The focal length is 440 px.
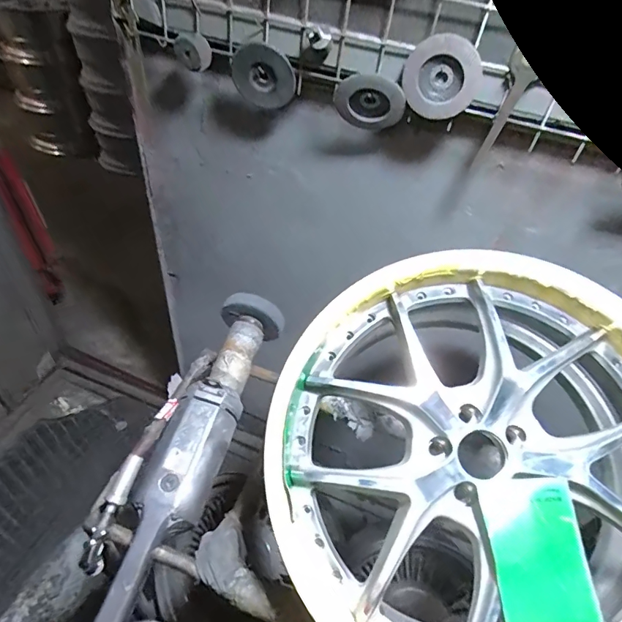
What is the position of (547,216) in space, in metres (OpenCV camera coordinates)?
(0.365, -0.145, 0.688)

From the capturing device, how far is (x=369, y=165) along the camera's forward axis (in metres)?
0.757

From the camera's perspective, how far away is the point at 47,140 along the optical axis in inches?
93.26

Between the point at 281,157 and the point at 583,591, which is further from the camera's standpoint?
the point at 281,157

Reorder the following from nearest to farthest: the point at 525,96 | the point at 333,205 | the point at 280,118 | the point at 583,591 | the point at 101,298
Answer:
the point at 583,591 → the point at 525,96 → the point at 280,118 → the point at 333,205 → the point at 101,298

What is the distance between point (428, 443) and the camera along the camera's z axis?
553 mm

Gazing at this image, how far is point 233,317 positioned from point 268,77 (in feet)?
1.269

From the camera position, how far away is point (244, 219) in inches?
35.40

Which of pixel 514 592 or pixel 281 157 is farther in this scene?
pixel 281 157

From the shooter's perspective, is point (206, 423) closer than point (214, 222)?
Yes

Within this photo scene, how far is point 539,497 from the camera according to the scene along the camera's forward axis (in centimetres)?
49.0

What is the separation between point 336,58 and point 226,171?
326 mm

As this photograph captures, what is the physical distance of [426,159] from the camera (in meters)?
0.699

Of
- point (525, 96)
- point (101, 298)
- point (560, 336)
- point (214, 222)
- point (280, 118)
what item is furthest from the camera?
point (101, 298)

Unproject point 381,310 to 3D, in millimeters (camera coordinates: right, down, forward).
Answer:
(98, 0, 617)

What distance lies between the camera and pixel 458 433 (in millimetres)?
536

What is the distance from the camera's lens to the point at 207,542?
576 mm

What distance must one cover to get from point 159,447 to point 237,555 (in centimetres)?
17.8

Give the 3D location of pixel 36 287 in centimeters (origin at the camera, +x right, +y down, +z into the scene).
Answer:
(-87.4, -7.3, 140.1)

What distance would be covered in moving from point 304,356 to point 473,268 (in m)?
0.255

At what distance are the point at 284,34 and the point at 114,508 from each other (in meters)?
0.670

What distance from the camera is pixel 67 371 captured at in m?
1.471

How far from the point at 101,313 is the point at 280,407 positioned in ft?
4.589
